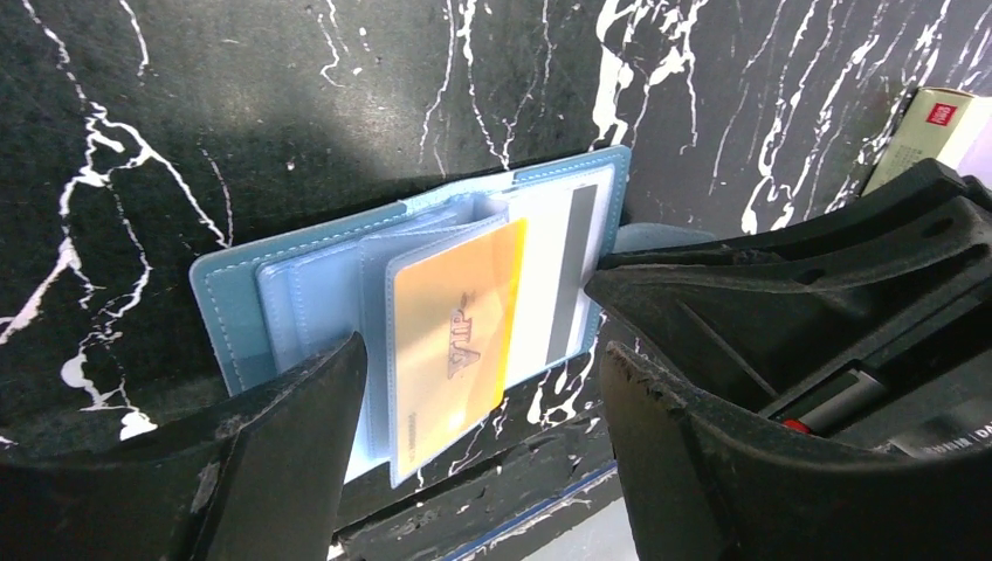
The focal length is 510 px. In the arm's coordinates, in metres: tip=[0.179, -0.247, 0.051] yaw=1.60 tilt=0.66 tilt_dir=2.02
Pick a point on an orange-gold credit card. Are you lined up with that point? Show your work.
Orange-gold credit card: pixel (456, 286)
Spot straight below the gripper: (455, 323)
Error right in the picture ≈ 0.001 m
Error up in the picture ≈ 0.014 m
Picture right, in the arm's axes = (cos(yaw), sin(yaw)) = (cos(1.60), sin(1.60)) = (-0.029, 1.000)
Picture up, in the arm's axes = (-sin(yaw), cos(yaw)) = (-1.000, -0.029)
Move = error right × picture right + error up × picture up = 0.001 × (-0.029, 1.000) + 0.014 × (-1.000, -0.029) = (-0.014, 0.001) m
Goal = tip + move = (0.179, -0.247) + (-0.014, 0.001) = (0.165, -0.246) m
Distance to move = √((-0.014)² + 0.001²) = 0.014 m
Lined up (within 0.02 m)? 0.014 < 0.02, so yes
